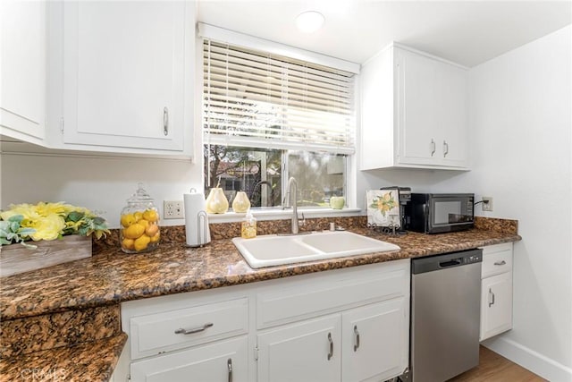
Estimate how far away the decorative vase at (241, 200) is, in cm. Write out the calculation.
Opposite edges: (241, 190), (241, 213)
Actual span ≈ 15.0 cm
Span in pixels = 213 - 190 = 23 px
Focal length ≈ 240 px
Depth = focal length × actual span / span in pixels = 240 × 15.0 / 23 = 156.5 cm
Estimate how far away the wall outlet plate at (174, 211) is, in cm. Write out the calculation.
Opposite edges: (163, 210), (184, 210)
Actual span ≈ 13.0 cm
Span in pixels = 184 - 163 = 21 px
Depth = focal length × actual span / span in pixels = 240 × 13.0 / 21 = 148.6 cm
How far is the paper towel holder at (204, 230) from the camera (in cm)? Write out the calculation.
Opposite edges: (201, 210), (204, 245)
Actual span ≈ 19.7 cm
Span in pixels = √((204 - 201)² + (245 - 210)²) = 35 px
Depth = focal length × actual span / span in pixels = 240 × 19.7 / 35 = 135.1 cm
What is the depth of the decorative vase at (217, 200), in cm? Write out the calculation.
Opposite edges: (217, 187), (217, 214)
Actual span ≈ 17.4 cm
Span in pixels = 214 - 187 = 27 px
Depth = focal length × actual span / span in pixels = 240 × 17.4 / 27 = 154.7 cm
